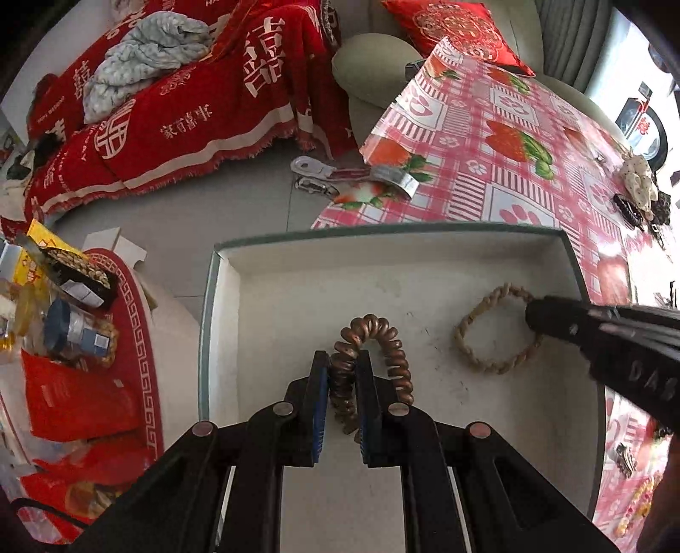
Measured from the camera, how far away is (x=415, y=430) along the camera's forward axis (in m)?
0.069

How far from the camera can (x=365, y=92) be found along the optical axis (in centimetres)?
45.4

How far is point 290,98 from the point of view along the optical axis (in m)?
0.621

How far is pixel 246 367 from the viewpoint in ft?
0.434

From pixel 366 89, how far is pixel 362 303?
1.774 feet

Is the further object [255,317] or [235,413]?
[255,317]

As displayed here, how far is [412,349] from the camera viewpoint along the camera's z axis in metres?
0.131

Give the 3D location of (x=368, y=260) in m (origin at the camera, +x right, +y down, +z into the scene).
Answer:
(0.014, -0.016, 0.142)

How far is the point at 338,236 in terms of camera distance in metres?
0.124

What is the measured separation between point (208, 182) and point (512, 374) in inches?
44.34

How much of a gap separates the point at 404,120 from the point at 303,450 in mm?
261

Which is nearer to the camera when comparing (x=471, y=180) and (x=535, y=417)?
(x=535, y=417)

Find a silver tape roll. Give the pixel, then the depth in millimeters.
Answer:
(395, 179), 176 millimeters

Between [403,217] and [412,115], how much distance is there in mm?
132

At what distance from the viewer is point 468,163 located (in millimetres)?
188

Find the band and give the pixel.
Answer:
[476, 336]

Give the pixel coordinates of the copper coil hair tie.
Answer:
(374, 336)

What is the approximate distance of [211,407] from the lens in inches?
3.96

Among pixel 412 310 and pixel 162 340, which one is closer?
pixel 412 310

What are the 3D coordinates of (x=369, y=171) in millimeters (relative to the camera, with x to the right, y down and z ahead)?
(20, -90, 183)

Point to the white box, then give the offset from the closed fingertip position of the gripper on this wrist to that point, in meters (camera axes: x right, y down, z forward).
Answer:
(425,272), offset (0.047, -0.045, 0.014)
